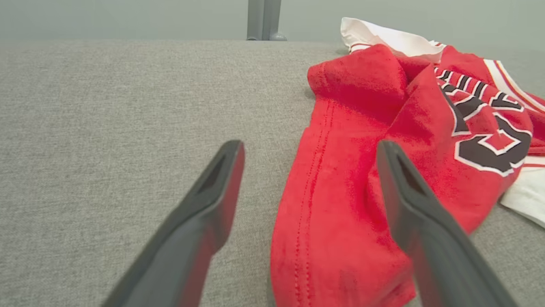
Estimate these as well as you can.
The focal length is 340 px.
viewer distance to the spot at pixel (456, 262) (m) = 0.068
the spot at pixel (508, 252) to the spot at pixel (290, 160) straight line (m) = 0.145
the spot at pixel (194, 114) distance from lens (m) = 0.252
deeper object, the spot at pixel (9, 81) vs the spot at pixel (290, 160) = spot at pixel (9, 81)
